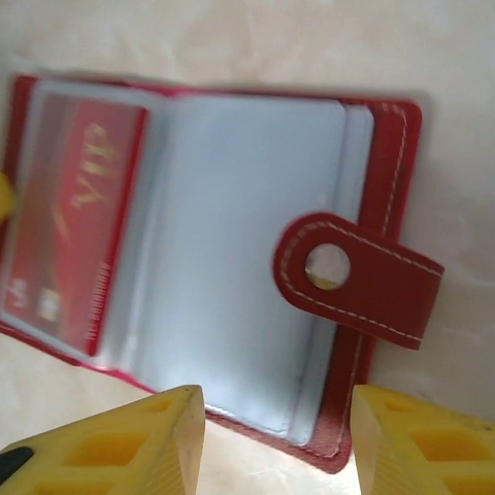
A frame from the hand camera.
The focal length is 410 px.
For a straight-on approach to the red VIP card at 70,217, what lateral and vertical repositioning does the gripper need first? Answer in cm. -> Slide 7.3 cm left and 2.1 cm up.
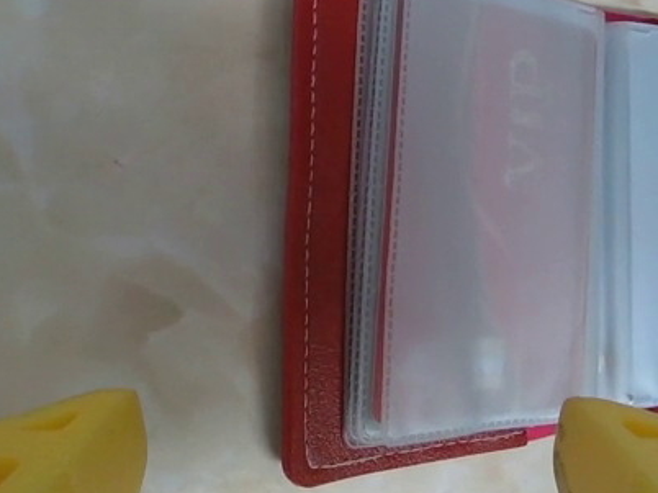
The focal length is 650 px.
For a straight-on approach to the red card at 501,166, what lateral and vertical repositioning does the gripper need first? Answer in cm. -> Slide 3.2 cm right and 1.7 cm up.
